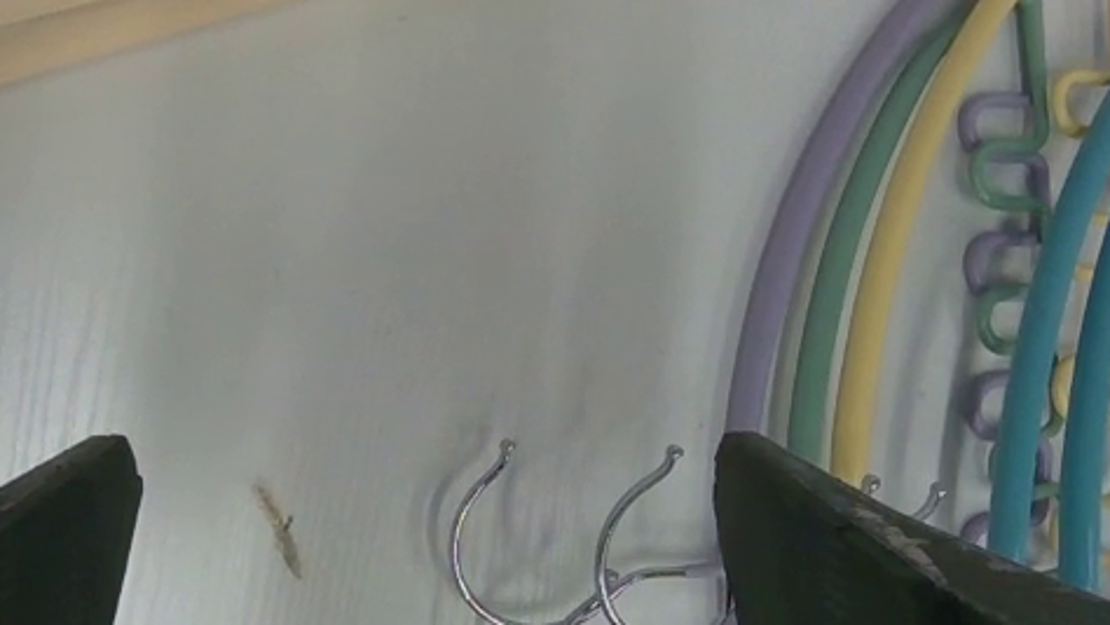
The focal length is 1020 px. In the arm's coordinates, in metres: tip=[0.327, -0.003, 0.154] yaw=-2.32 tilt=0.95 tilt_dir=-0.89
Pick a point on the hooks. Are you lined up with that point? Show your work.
Hooks: at (600, 584)
Spot straight below the gripper: (334, 422)
Offset right in the picture ≈ 0.079 m
Offset up in the picture ≈ -0.050 m
Picture right, in the arm's axes = (cos(yaw), sin(yaw)) = (cos(-2.32), sin(-2.32)) = (-0.681, -0.732)
Picture up, in the arm's axes = (-sin(yaw), cos(yaw)) = (0.732, -0.681)
Move = offset right × picture right + offset up × picture up = 0.079 × (-0.681, -0.732) + (-0.050) × (0.732, -0.681) = (-0.090, -0.024) m
New position = tip + move = (0.327, -0.003) + (-0.090, -0.024) = (0.237, -0.027) m
Length of the move = √((-0.090)² + (-0.024)²) = 0.093 m
Lined up (within 0.02 m)? 0.093 ≥ 0.02, so no
